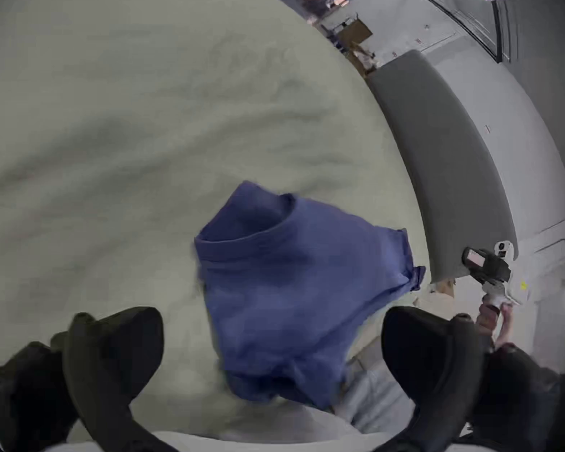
Estimate how far from the lens the surface at (415, 76) is. Report lengths in cm. Format: JSON -> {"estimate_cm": 95.8}
How far away from the viewer does the surface at (380, 47) sit in cm? Format: JSON -> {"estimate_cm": 487.4}
From where this photo was taken, how far away is the surface at (373, 122) in cm? Format: JSON -> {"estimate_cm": 77.2}
Where along the depth axis is the surface at (433, 151), counting from the camera in cm? Format: JSON -> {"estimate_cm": 91.0}
Is it the case that the surface at (411, 168) lies farther from the camera than the surface at (381, 107)? Format: JSON -> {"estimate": false}
Depth reading at the surface at (349, 34) in cm? Format: JSON -> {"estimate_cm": 344.0}
